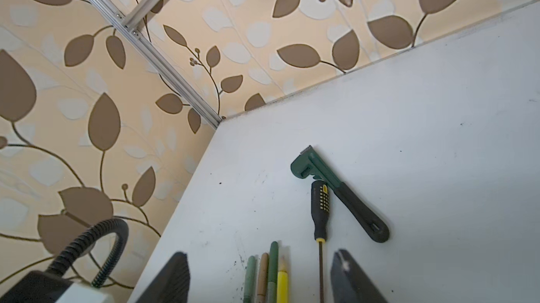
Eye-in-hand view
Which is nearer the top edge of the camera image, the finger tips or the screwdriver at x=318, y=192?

the screwdriver at x=318, y=192

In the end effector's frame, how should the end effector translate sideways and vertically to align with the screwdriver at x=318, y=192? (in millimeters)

right: 99; down: 203

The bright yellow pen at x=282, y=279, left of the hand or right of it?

right

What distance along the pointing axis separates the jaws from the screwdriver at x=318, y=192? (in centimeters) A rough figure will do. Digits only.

26

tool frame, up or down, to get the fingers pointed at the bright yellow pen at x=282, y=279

down

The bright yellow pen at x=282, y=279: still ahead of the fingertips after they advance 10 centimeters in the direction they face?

yes

